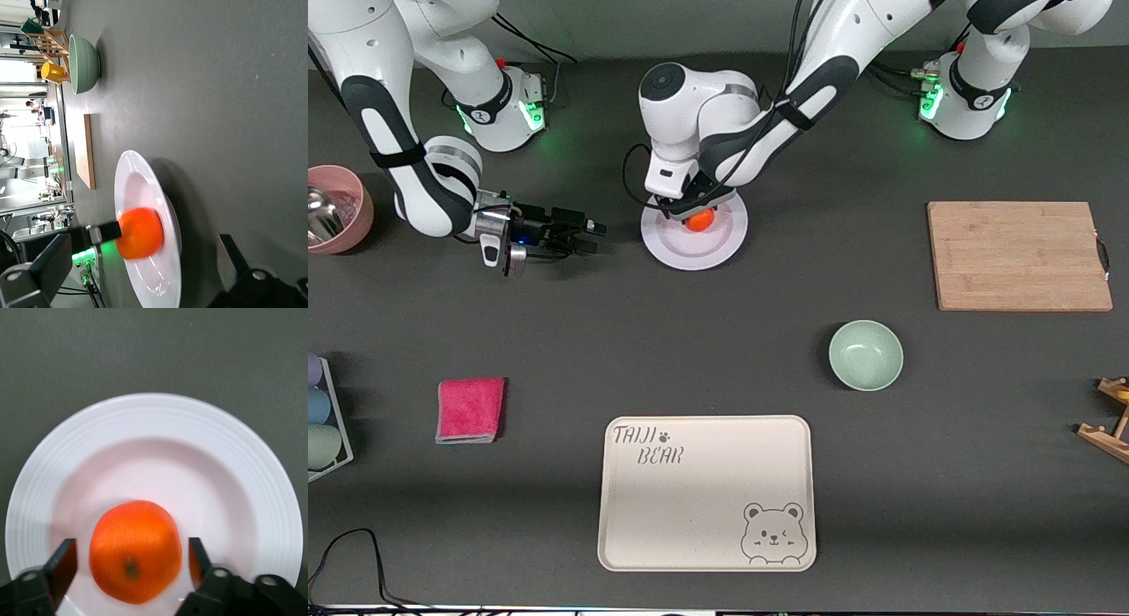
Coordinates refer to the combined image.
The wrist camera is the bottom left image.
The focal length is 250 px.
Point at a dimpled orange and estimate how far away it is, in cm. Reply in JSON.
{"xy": [135, 550], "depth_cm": 14.7}
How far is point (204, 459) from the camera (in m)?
0.191
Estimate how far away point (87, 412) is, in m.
0.180
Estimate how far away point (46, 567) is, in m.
0.120
